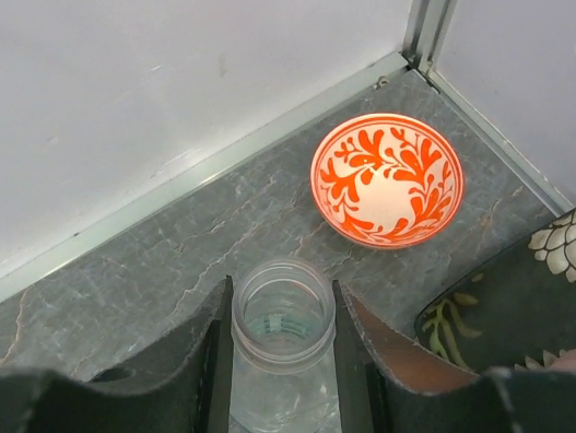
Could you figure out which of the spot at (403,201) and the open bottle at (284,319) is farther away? the spot at (403,201)
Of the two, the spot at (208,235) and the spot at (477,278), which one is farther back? the spot at (208,235)
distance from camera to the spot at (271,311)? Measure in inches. approx. 6.8 inches
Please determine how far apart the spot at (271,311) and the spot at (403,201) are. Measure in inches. approx. 8.7 inches
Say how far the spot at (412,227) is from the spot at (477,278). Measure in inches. approx. 2.4 inches
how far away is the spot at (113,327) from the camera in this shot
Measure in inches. approx. 13.7 inches
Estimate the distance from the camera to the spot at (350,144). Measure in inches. approx. 14.1 inches
